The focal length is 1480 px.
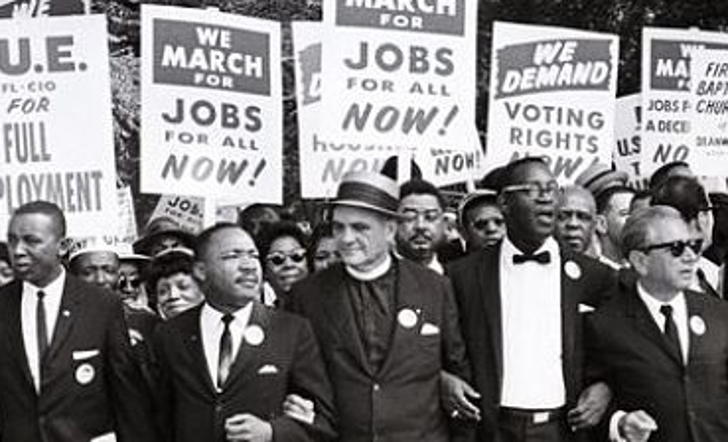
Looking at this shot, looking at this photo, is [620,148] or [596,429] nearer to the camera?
[596,429]

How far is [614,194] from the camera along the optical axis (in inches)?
330

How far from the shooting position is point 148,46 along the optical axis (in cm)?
792

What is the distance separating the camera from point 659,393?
231 inches

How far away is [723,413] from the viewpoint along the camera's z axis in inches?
234

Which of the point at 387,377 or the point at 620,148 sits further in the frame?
the point at 620,148

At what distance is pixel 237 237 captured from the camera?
232 inches

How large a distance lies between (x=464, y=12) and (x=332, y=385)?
9.33 ft

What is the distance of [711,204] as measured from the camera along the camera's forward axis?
29.0 feet

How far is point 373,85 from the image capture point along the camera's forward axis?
25.7 feet

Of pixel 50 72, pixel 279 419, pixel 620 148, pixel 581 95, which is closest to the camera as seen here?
pixel 279 419

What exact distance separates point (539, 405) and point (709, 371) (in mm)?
683

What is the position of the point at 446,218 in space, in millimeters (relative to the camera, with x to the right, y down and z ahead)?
(479, -16, 8615)

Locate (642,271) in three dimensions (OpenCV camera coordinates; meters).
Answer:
(1.12, 0.20, 6.00)

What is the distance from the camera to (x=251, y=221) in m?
9.55

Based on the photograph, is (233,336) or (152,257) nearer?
(233,336)

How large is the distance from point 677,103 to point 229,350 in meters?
6.28

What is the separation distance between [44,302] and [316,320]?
3.65 ft

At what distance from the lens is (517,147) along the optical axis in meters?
8.99

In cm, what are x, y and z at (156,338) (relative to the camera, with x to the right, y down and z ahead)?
(-85, 48, 603)

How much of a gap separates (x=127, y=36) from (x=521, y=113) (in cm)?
1429

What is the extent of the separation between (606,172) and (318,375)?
153 inches

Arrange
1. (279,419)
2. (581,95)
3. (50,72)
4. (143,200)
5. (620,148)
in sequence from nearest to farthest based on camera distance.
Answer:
(279,419) < (50,72) < (581,95) < (620,148) < (143,200)
